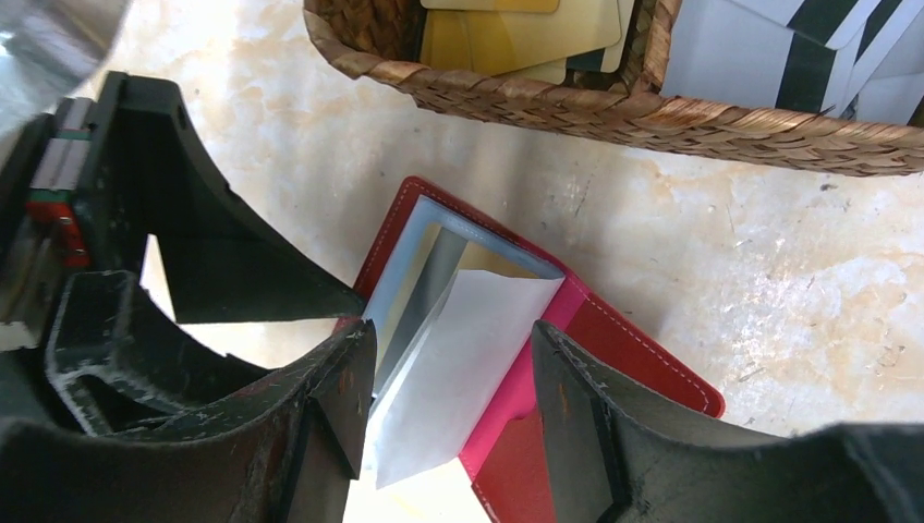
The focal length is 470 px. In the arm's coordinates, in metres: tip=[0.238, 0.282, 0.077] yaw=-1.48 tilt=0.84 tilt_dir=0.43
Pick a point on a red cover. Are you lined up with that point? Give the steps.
Red cover: at (501, 457)
Where the gripper would land, going straight down: (469, 318)
Error right in the picture ≈ 0.006 m
Error up in the picture ≈ -0.065 m
Picture right, in the arm's axes = (cos(yaw), sin(yaw)) = (cos(-1.48), sin(-1.48)) = (0.091, -0.996)
Picture up, in the arm's axes = (-sin(yaw), cos(yaw)) = (0.996, 0.091)
Move = error right * picture right + error up * picture up = 0.006 * (0.091, -0.996) + (-0.065) * (0.996, 0.091) = (-0.064, -0.012) m
New position = tip + move = (0.238, 0.282) + (-0.064, -0.012) = (0.174, 0.270) m
Distance to move = sqrt((-0.064)^2 + (-0.012)^2) = 0.065 m
Lined up (within 0.02 m)? 0.065 >= 0.02, so no
